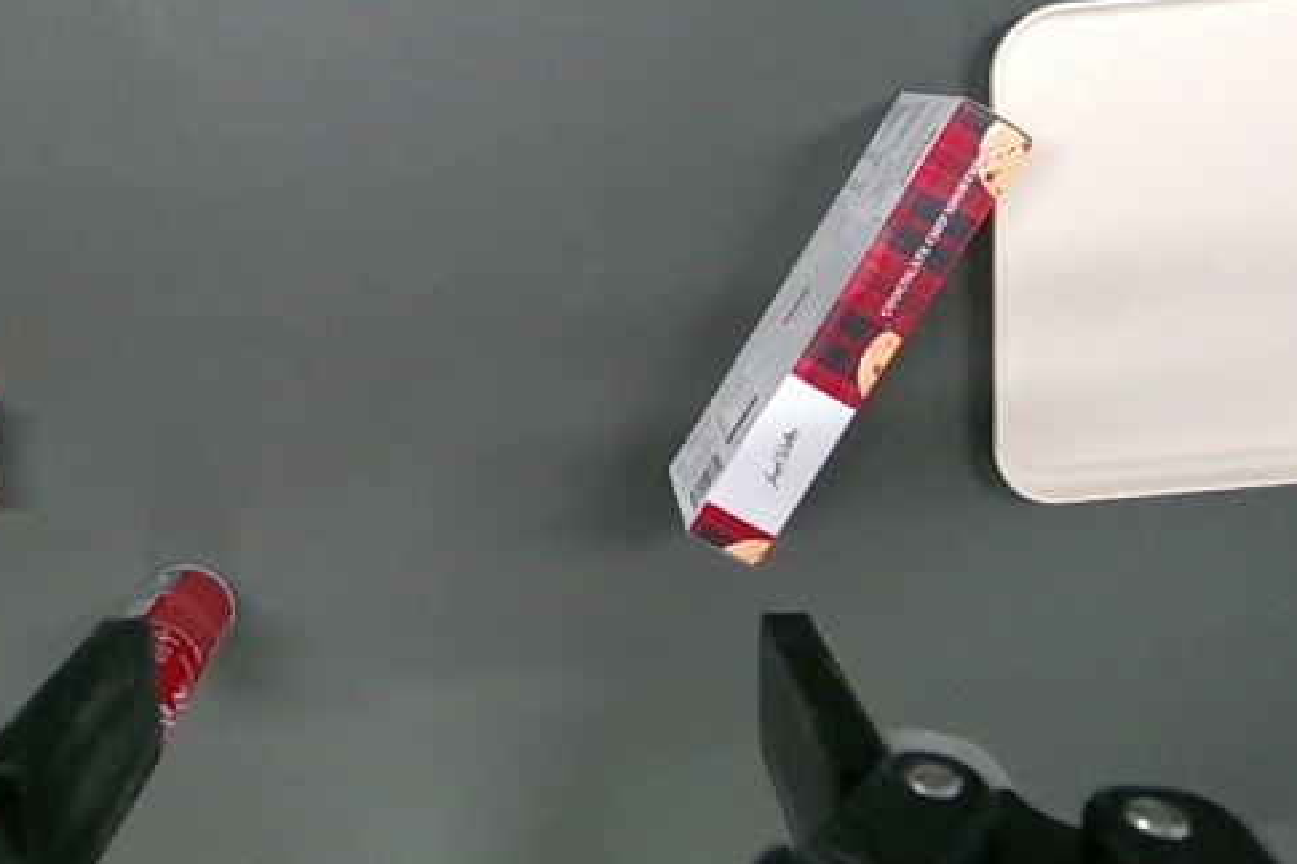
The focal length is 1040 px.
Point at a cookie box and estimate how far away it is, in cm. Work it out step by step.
Pixel: (857, 325)
Edge pixels: (704, 541), (974, 105)
Apparent span = sqrt((974 - 704)^2 + (541 - 105)^2) = 513 px
True span: about 23.4 cm
Depth = focal length * true span / apparent span = 1040 * 23.4 / 513 = 47.4 cm
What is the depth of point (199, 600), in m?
0.570
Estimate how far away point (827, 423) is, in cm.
48.1
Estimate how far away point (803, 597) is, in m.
0.589
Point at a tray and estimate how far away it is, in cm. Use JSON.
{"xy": [1191, 247], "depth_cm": 54.2}
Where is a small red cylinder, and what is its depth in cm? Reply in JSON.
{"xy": [185, 627], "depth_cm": 54.5}
